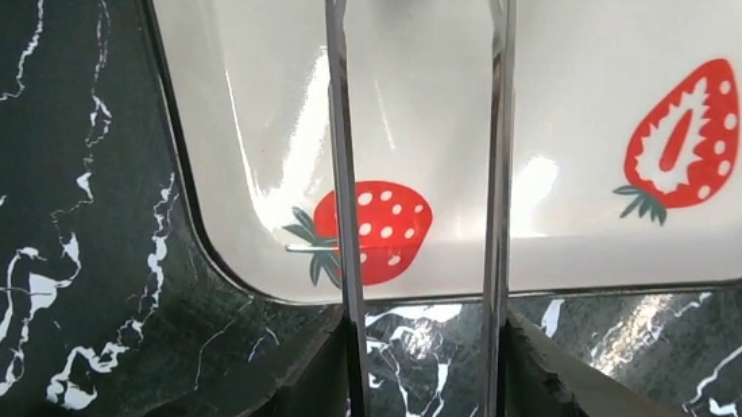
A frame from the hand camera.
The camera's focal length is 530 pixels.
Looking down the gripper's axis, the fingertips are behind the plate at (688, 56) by 0.108 meters.
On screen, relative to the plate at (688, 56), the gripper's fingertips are lower.
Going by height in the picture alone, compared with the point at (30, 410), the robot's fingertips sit higher.
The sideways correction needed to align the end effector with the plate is 0.099 meters to the right.
